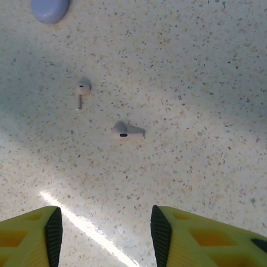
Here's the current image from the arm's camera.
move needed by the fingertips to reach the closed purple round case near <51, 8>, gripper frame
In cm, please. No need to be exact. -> 6 to the left; 9 up; 23 forward
